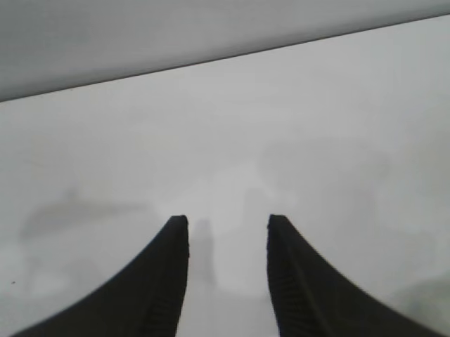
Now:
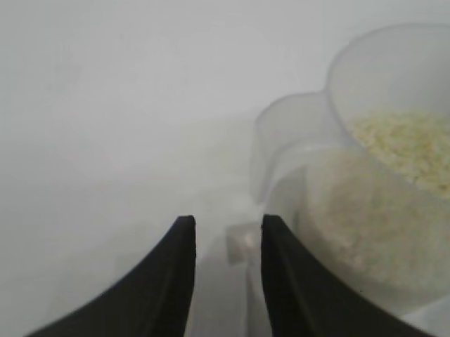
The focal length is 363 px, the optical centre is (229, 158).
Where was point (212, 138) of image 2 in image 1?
out of view
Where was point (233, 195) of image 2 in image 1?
out of view
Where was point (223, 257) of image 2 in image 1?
out of view
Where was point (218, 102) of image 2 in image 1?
out of view
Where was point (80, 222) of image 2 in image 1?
out of view
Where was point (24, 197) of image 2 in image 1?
out of view
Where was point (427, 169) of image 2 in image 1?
out of view
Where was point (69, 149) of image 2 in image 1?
out of view
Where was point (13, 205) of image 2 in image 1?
out of view
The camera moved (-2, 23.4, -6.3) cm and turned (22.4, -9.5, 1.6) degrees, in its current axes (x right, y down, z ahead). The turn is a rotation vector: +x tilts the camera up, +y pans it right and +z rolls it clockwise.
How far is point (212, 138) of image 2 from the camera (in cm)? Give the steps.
Match in image 1: out of view, so can't triangulate
Depth by eye ≈ 19.1 cm
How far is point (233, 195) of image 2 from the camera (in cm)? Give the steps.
Match in image 1: out of view, so can't triangulate
Depth by eye ≈ 16.8 cm
